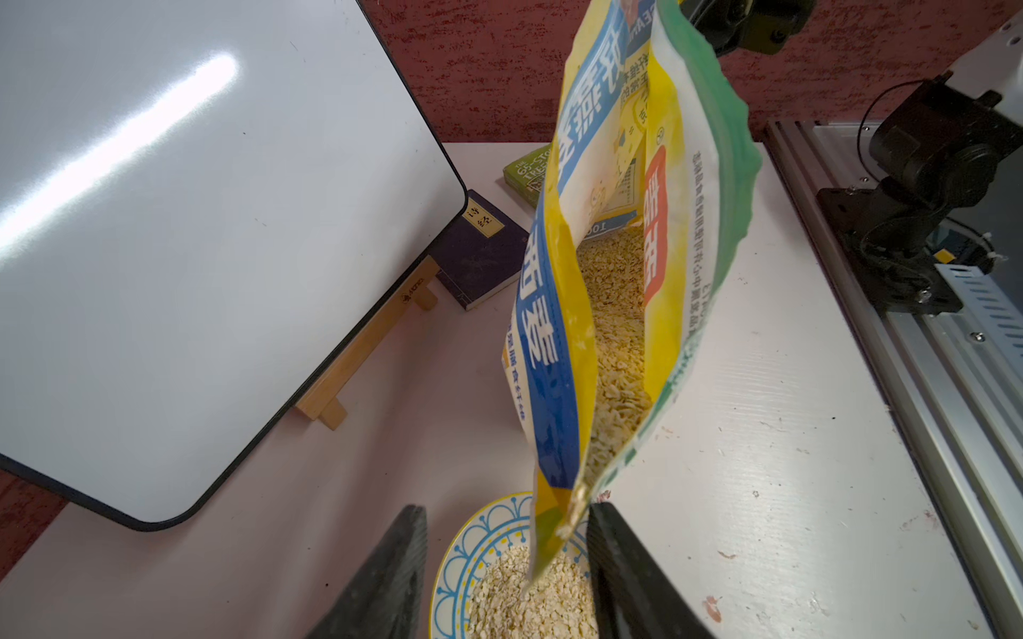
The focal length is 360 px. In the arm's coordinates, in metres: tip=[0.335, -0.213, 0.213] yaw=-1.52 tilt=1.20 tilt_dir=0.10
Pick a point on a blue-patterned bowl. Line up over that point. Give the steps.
Blue-patterned bowl: at (470, 542)
Spot straight below the gripper: (542, 600)
Gap right in the picture ~ -0.044 m
Gap up in the picture ~ 0.027 m
Picture right, in the arm's axes = (cos(yaw), sin(yaw)) = (cos(-1.52), sin(-1.52)) = (0.051, -0.999)
Picture up, in the arm's axes = (-sin(yaw), cos(yaw)) = (0.999, 0.051)
Move = gap right * picture right + gap up * picture up = -0.044 * (0.051, -0.999) + 0.027 * (0.999, 0.051) = (0.025, 0.045) m
Goal = tip + move = (0.335, -0.213) + (0.025, 0.045) = (0.360, -0.168) m
Length of the move = sqrt(0.025**2 + 0.045**2) = 0.051 m
Lined up before moving (within 0.02 m)? 0.051 >= 0.02, so no
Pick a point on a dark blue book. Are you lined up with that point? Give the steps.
Dark blue book: at (478, 248)
Spot straight below the gripper: (542, 600)
Gap right in the picture ~ -0.064 m
Gap up in the picture ~ 0.355 m
Picture right, in the arm's axes = (cos(yaw), sin(yaw)) = (cos(-1.52), sin(-1.52)) = (0.051, -0.999)
Picture up, in the arm's axes = (-sin(yaw), cos(yaw)) = (0.999, 0.051)
Move = gap right * picture right + gap up * picture up = -0.064 * (0.051, -0.999) + 0.355 * (0.999, 0.051) = (0.351, 0.082) m
Goal = tip + move = (0.335, -0.213) + (0.351, 0.082) = (0.686, -0.131) m
Length of the move = sqrt(0.351**2 + 0.082**2) = 0.360 m
Lined up (within 0.02 m)? 0.360 >= 0.02, so no
